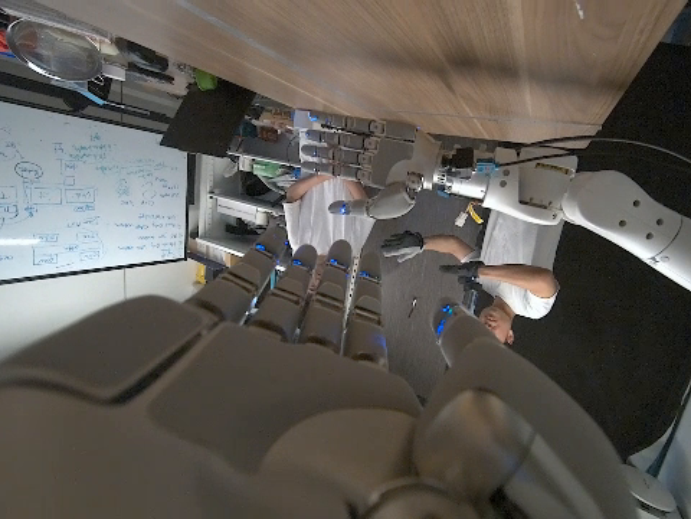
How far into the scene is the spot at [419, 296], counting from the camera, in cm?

About 217.2 centimetres

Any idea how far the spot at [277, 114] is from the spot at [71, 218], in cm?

About 118.5 centimetres

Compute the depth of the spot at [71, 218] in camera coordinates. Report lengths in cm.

About 181.0 centimetres

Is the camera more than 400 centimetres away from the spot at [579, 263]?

No

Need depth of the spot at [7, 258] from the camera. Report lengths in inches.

About 65.7 inches

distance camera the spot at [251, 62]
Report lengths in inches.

About 22.2 inches

